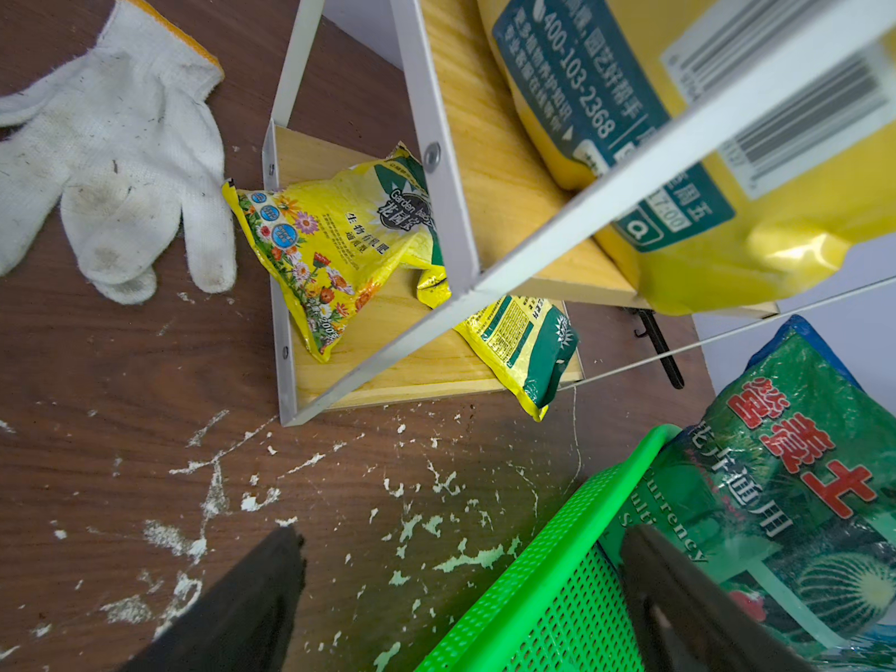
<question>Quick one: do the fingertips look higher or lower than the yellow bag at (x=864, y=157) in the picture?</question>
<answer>lower</answer>
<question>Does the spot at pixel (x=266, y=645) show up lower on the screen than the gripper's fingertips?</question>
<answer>yes</answer>
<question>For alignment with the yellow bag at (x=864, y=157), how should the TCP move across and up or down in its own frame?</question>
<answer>right by 0.080 m, up by 0.083 m</answer>
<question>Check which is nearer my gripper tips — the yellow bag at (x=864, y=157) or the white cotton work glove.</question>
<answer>yellow bag</answer>
